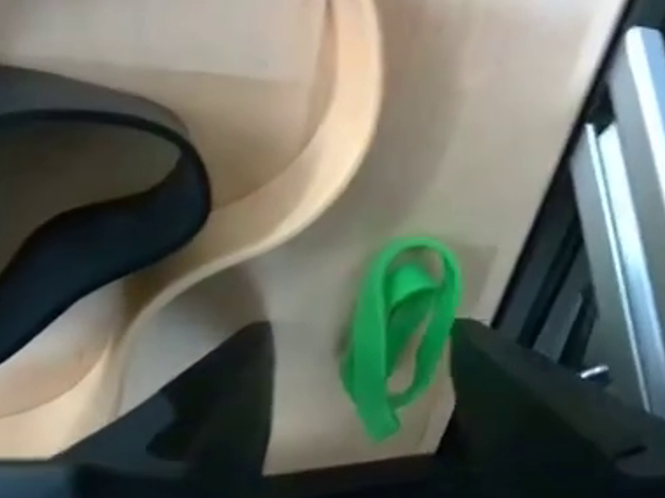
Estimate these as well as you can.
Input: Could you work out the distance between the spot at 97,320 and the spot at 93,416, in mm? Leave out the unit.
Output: 17
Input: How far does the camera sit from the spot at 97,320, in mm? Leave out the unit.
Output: 98
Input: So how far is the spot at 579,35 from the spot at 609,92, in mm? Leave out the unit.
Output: 12
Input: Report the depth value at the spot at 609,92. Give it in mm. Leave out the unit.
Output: 104
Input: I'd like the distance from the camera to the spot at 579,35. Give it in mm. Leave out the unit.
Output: 99
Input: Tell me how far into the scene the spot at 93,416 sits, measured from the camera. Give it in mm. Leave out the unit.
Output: 99
